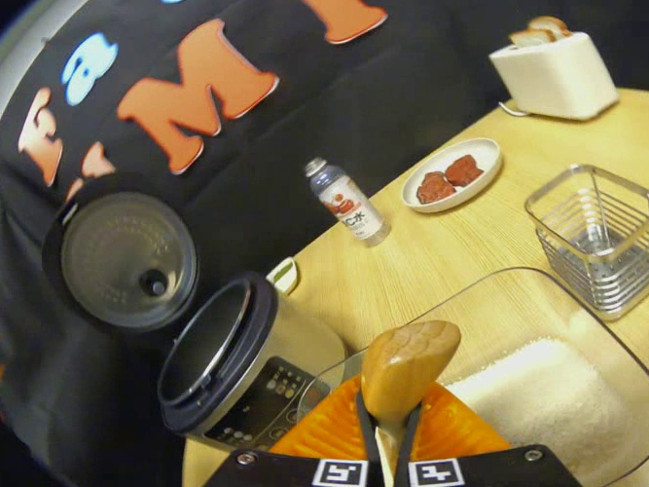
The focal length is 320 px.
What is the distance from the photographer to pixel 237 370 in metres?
0.239

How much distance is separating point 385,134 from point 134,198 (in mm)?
594

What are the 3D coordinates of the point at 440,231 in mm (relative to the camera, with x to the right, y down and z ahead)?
(178, -21, 453)

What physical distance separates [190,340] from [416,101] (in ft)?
2.432

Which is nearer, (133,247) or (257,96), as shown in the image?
(133,247)

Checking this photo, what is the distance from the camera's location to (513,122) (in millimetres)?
542

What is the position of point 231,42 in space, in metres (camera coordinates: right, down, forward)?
(-0.259, -0.540, 0.578)

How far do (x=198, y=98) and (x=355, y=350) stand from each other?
0.711 meters

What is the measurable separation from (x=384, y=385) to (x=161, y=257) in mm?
389

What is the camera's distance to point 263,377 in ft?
0.824

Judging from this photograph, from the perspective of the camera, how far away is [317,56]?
0.612 m

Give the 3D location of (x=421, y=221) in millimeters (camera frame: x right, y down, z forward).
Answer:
(168, -43, 516)

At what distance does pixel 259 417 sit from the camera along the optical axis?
247 mm

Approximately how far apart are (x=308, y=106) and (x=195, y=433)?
2.406 feet

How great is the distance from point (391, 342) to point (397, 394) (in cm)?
2.3

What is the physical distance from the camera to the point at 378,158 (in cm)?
74.7

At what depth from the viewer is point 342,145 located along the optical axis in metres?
0.729

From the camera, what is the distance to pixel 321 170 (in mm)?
505

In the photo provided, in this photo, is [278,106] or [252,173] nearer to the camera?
[278,106]

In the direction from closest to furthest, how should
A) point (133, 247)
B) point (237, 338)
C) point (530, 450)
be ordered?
point (530, 450)
point (237, 338)
point (133, 247)

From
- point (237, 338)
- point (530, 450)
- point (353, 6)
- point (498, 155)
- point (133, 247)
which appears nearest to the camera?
point (530, 450)

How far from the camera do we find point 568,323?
195 millimetres

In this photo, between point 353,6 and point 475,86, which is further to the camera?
point 475,86
